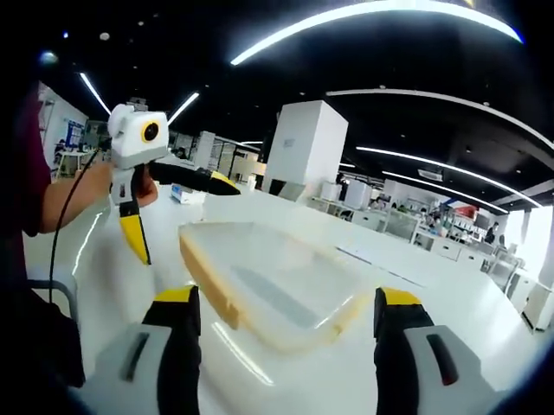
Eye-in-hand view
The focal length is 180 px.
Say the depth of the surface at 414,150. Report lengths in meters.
3.84

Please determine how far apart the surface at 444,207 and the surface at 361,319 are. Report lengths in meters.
6.13

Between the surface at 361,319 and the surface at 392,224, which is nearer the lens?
surface at 361,319

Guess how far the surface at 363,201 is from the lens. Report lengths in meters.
2.48

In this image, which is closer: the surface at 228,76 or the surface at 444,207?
surface at 228,76

